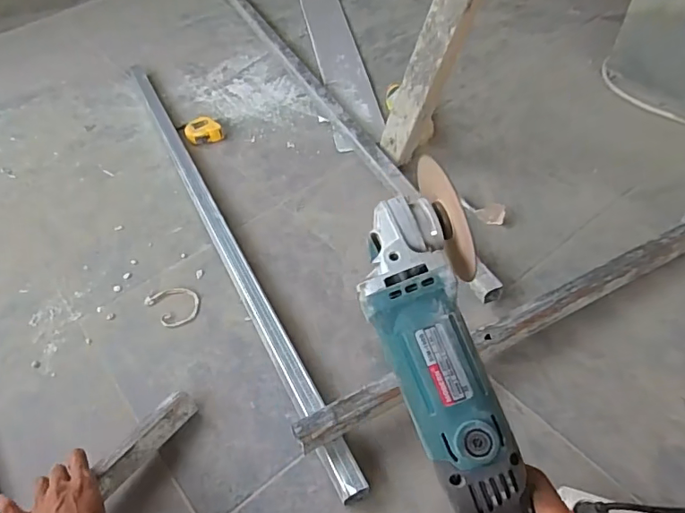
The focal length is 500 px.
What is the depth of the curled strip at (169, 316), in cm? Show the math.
Endpoints: (144, 304), (201, 304)
Physical span ≈ 9.0 cm
Apparent span = 201 - 144 = 57 px
Distance from the camera = focal length · physical span / apparent span = 500 · 9.0 / 57 = 78.9 cm
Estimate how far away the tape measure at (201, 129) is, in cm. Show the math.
Endpoints: (183, 131), (223, 131)
Physical span ≈ 8.6 cm
Apparent span = 223 - 183 = 40 px
Distance from the camera = focal length · physical span / apparent span = 500 · 8.6 / 40 = 107.5 cm
